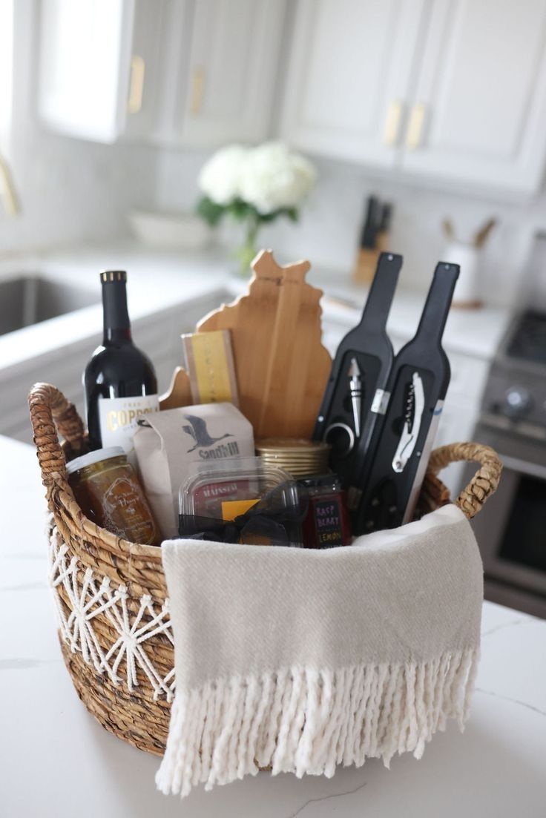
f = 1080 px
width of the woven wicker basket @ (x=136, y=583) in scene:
16 inches.
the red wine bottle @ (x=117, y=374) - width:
3 inches.
